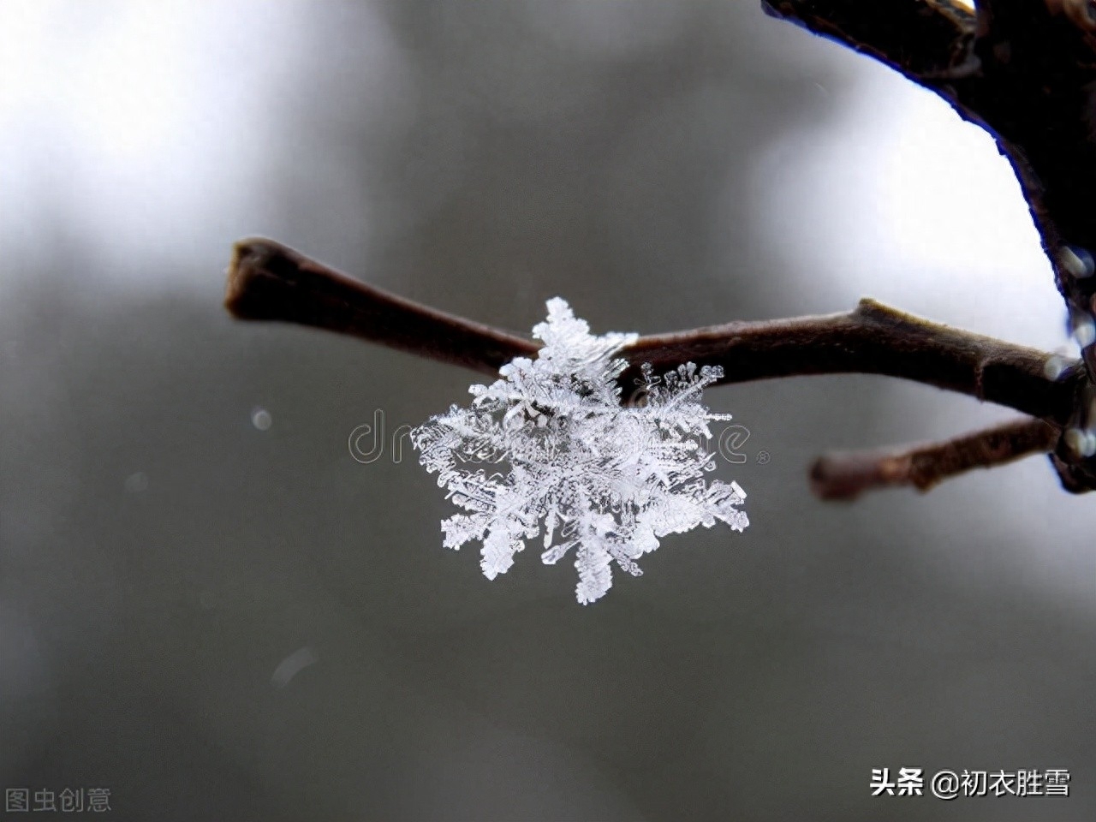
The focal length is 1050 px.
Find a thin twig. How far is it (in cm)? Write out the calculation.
Pixel: (719, 344)
Edge pixels: (226, 298), (1075, 377)
Size in the image = √((1075 − 226)² + (377 − 298)²) = 853 px
Actual size ≈ 1.3 cm
Depth = focal length × actual size / size in the image = 1050 × 1.3 / 853 = 1.6 cm
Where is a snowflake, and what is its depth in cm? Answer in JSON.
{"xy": [579, 458], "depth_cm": 1.7}
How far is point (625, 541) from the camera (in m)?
0.017
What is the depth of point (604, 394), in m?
0.017
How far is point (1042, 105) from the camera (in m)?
0.014
